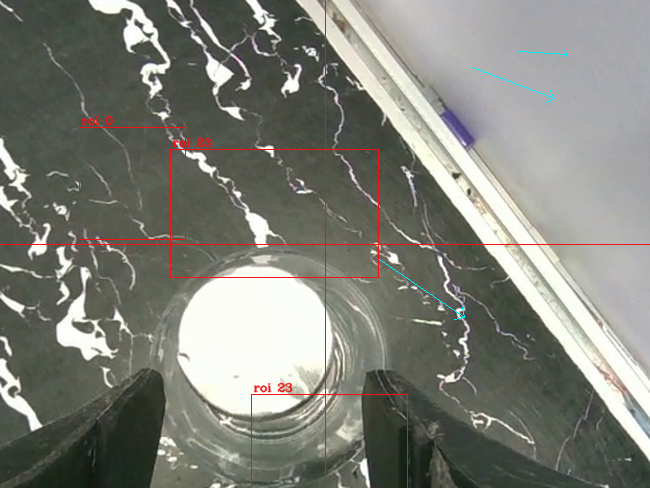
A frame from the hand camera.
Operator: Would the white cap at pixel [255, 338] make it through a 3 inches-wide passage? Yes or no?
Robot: Yes.
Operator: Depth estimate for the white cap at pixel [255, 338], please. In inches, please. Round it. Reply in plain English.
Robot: 5 inches from the camera.
